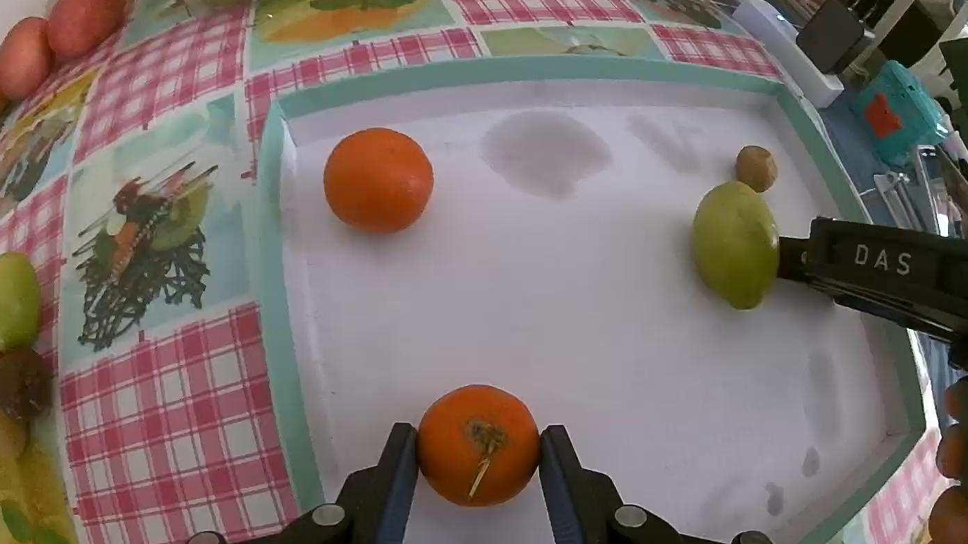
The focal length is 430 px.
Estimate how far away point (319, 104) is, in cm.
14.7
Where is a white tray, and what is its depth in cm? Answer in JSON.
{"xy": [553, 287], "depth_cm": 15.5}
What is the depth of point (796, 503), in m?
0.140
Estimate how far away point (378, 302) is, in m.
0.147
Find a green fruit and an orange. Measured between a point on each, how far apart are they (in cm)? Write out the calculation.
Green fruit: at (733, 234), depth: about 13.6 cm
Orange: at (479, 437), depth: about 10.7 cm
Difference in the image plane: about 11.5 cm
Depth difference = 13.6 - 10.7 = 2.9 cm
Total distance = sqrt(difference in the image plane^2 + depth difference^2) = sqrt(11.5^2 + 2.9^2) = 11.9 cm
